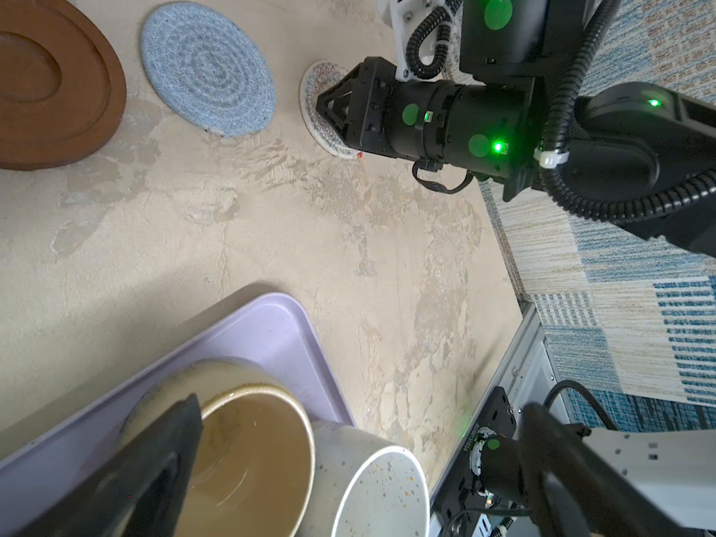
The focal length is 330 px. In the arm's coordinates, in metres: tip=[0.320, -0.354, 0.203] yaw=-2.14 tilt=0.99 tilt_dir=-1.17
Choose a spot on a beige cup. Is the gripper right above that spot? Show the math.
Beige cup: at (254, 462)
Going straight down, the gripper lands at: (229, 389)
Offset right in the picture ≈ 0.039 m
Offset up in the picture ≈ -0.048 m
Picture right, in the arm's axes = (cos(yaw), sin(yaw)) = (cos(-2.14), sin(-2.14)) = (-0.539, -0.842)
Picture up, in the arm's axes = (-sin(yaw), cos(yaw)) = (0.842, -0.539)
Move = offset right * picture right + offset up * picture up = 0.039 * (-0.539, -0.842) + (-0.048) * (0.842, -0.539) = (-0.061, -0.007) m
Target = tip + move = (0.320, -0.354) + (-0.061, -0.007) = (0.259, -0.361) m
Distance to move = sqrt((-0.061)^2 + (-0.007)^2) = 0.061 m
Lined up (within 0.02 m)? 0.061 >= 0.02, so no
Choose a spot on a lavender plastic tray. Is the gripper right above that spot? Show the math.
Lavender plastic tray: at (267, 334)
Going straight down, the gripper lands at: (229, 389)
Offset right in the picture ≈ 0.061 m
Offset up in the picture ≈ 0.027 m
Picture right, in the arm's axes = (cos(yaw), sin(yaw)) = (cos(-2.14), sin(-2.14)) = (-0.539, -0.842)
Picture up, in the arm's axes = (-sin(yaw), cos(yaw)) = (0.842, -0.539)
Move = offset right * picture right + offset up * picture up = 0.061 * (-0.539, -0.842) + 0.027 * (0.842, -0.539) = (-0.010, -0.066) m
Target = tip + move = (0.320, -0.354) + (-0.010, -0.066) = (0.310, -0.420) m
Distance to move = sqrt((-0.010)^2 + (-0.066)^2) = 0.067 m
Lined up (within 0.02 m)? 0.067 >= 0.02, so no
